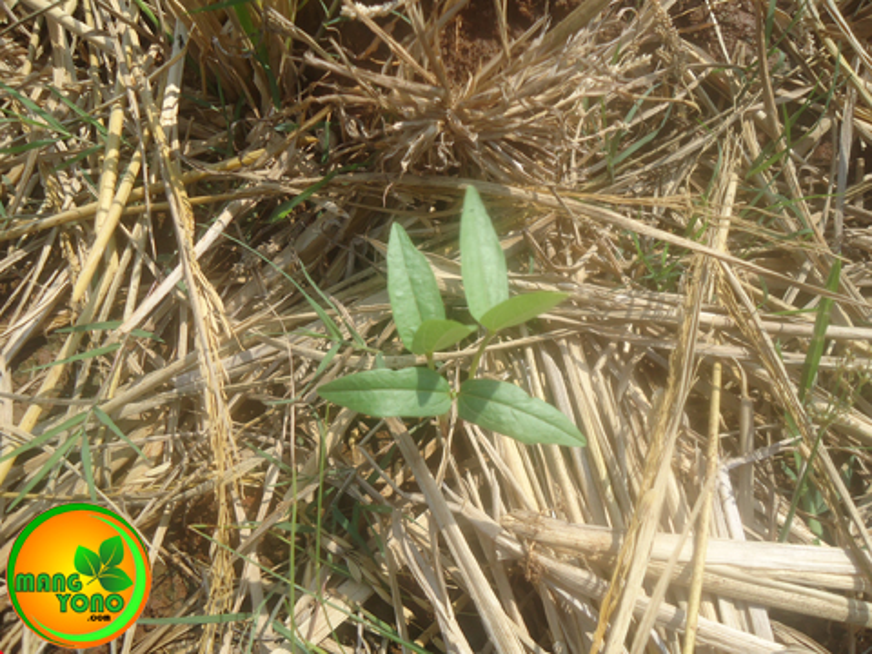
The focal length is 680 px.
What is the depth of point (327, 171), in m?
0.460
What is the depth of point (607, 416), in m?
0.411
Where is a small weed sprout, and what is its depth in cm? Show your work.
Pixel: (449, 333)
Endpoints: (467, 188), (476, 424)
Size in pixels = √((476 - 467)² + (424 - 188)²) = 236 px
Actual size ≈ 11.9 cm
Depth = focal length × actual size / size in pixels = 680 × 11.9 / 236 = 34.3 cm
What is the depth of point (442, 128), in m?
0.419
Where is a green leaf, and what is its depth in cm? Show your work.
Pixel: (480, 258)
Endpoints: (471, 186), (487, 311)
Size in pixels = √((487 - 471)² + (311 - 186)²) = 126 px
Actual size ≈ 6.4 cm
Depth = focal length × actual size / size in pixels = 680 × 6.4 / 126 = 34.5 cm
